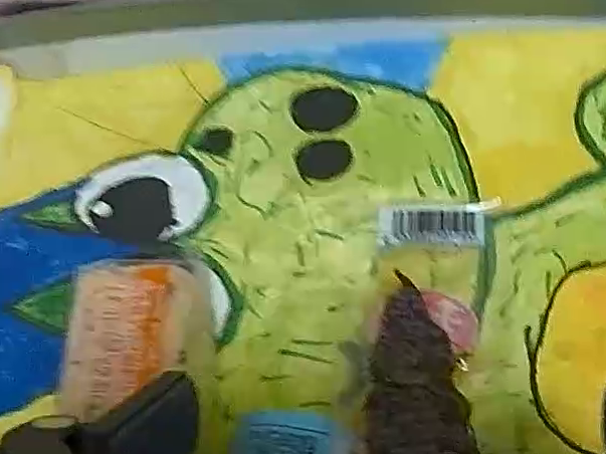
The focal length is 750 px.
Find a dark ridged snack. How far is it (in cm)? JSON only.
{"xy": [421, 437], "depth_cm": 17.2}
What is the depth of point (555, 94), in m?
0.26
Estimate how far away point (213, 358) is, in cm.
20.4
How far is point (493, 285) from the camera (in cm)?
22.2
